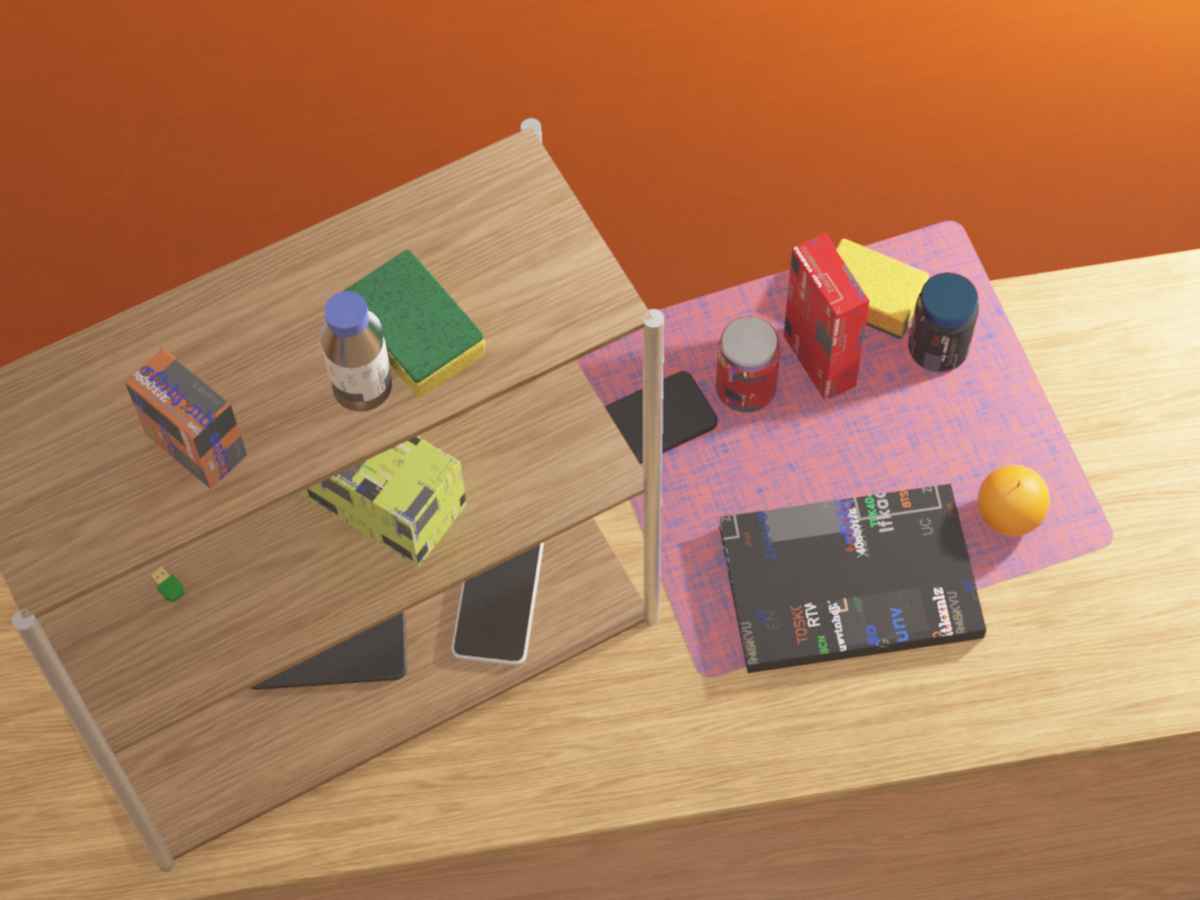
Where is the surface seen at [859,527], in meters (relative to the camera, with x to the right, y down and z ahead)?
(0.250, 0.075, 2.315)

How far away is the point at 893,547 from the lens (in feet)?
7.56

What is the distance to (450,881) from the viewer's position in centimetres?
300.4

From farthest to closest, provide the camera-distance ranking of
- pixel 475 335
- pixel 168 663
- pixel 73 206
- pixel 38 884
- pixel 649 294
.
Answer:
1. pixel 649 294
2. pixel 73 206
3. pixel 38 884
4. pixel 168 663
5. pixel 475 335

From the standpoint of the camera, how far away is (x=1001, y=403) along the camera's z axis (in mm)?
2398

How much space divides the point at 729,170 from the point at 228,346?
3.655 feet

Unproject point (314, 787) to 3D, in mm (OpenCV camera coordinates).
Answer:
(-264, 313, 2223)

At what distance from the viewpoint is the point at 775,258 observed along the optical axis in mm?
2979

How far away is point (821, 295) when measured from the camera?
2267 millimetres

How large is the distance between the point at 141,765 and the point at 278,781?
0.13m

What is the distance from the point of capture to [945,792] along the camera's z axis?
3046 mm

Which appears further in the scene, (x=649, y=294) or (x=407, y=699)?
(x=649, y=294)

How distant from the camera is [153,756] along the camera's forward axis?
7.334ft

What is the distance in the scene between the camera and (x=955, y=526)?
231.4cm

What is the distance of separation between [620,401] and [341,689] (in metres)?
0.40

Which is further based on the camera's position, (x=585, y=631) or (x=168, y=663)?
(x=585, y=631)

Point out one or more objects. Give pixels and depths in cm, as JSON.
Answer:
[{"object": "bottle", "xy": [355, 353], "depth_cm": 168.9}, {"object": "phone", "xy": [498, 611], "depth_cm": 228.8}]

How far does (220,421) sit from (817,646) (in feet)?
2.54
